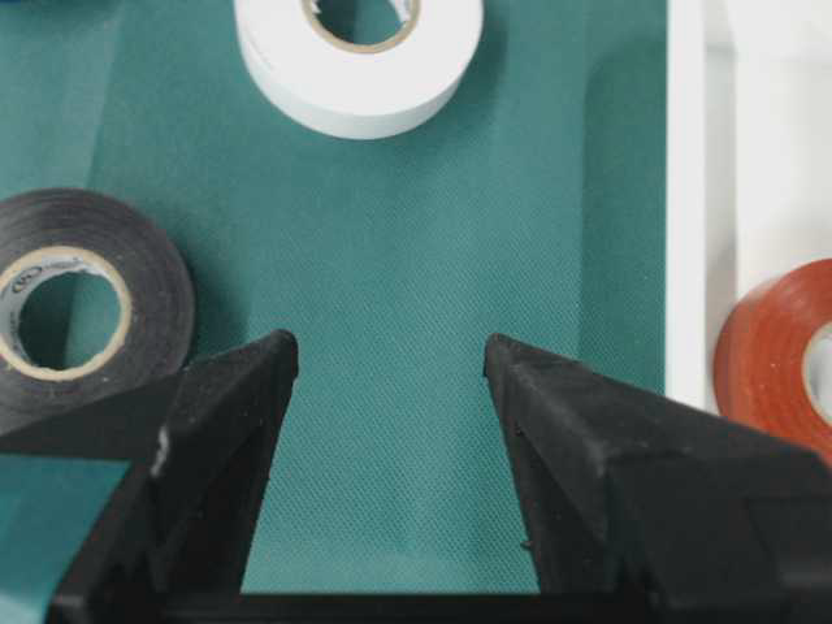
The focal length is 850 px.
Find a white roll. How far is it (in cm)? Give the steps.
Position in the image: (345, 90)
Endpoints: (248, 69), (464, 69)
Size in pixels = 464 - 248 = 216 px
True size: about 6.6 cm
Distance from the camera = focal length * true size / size in pixels = 850 * 6.6 / 216 = 26.0 cm
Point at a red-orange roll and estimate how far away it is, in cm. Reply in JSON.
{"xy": [770, 332], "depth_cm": 25.2}
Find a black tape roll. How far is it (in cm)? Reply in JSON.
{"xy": [56, 230], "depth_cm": 22.9}
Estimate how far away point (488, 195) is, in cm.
27.0
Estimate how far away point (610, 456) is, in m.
0.09
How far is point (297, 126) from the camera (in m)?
0.27
